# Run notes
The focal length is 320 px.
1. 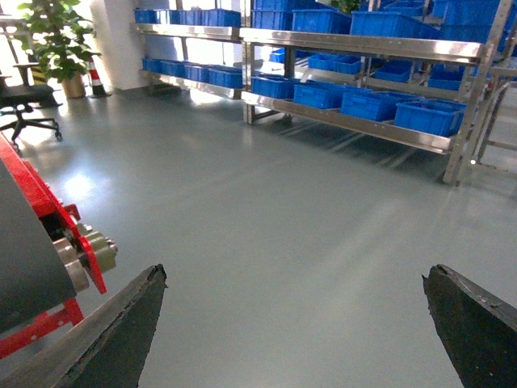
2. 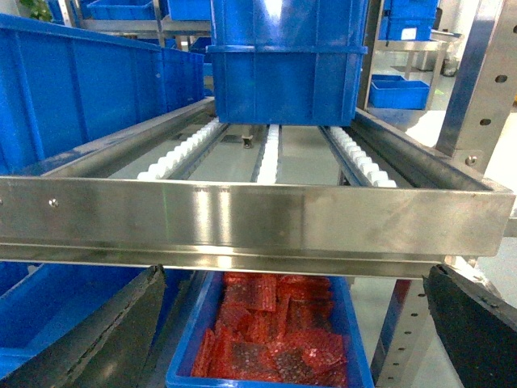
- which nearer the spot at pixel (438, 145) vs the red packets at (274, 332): spot at pixel (438, 145)
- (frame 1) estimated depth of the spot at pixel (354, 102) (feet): 8.0
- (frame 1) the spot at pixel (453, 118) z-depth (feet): 6.8
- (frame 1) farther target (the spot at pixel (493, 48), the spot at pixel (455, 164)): spot at pixel (455, 164)
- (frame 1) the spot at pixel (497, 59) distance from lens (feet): 6.8
